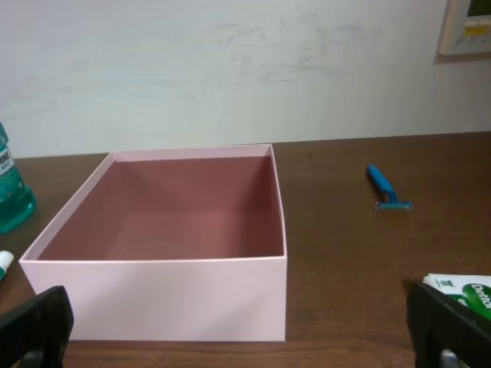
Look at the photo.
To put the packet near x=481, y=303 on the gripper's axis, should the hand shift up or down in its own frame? down
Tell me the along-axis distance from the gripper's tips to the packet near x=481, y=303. approximately 4.8 in
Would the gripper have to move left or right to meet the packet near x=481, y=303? right
